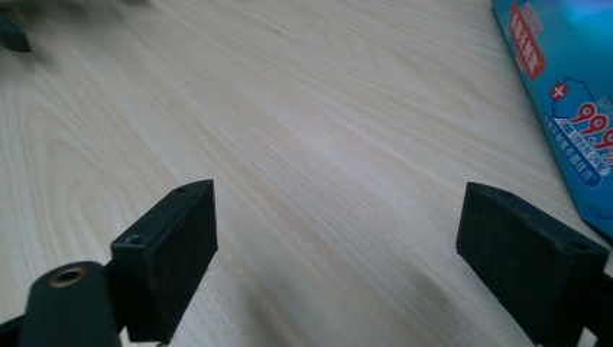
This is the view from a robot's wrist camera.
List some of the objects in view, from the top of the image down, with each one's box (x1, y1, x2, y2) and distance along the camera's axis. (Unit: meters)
1. blue plastic package: [492, 0, 613, 243], 0.134 m
2. black plastic part: [107, 181, 217, 344], 0.072 m
3. black plastic part: [457, 182, 609, 346], 0.076 m
4. black plastic part: [17, 262, 120, 347], 0.059 m

